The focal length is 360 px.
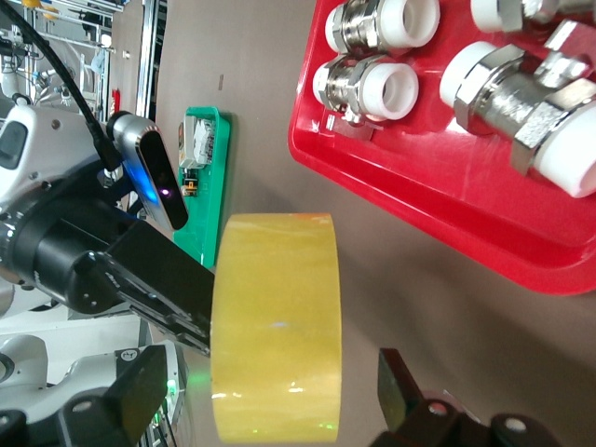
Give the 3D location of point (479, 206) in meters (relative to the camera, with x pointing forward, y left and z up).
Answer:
(0.245, -0.122, 0.013)

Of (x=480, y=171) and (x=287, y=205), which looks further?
(x=287, y=205)

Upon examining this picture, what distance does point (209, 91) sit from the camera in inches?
30.65

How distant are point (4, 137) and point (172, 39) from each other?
41.04 inches

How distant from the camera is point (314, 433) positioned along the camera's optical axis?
0.14m

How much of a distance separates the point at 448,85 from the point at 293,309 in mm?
170

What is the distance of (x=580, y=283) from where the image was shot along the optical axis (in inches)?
6.72

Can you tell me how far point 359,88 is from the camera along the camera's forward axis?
283mm

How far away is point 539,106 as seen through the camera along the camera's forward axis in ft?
0.56

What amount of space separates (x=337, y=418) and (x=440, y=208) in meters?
0.17

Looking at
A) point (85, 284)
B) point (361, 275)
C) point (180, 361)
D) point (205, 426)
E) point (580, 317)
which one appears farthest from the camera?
point (180, 361)

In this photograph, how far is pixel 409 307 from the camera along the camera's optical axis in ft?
0.98

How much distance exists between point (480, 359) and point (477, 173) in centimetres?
12.8

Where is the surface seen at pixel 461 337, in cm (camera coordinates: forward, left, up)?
(25.9, -11.6, -8.1)

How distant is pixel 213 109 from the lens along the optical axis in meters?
0.66

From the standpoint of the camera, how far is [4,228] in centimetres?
23.7

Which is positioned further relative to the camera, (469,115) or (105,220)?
(105,220)
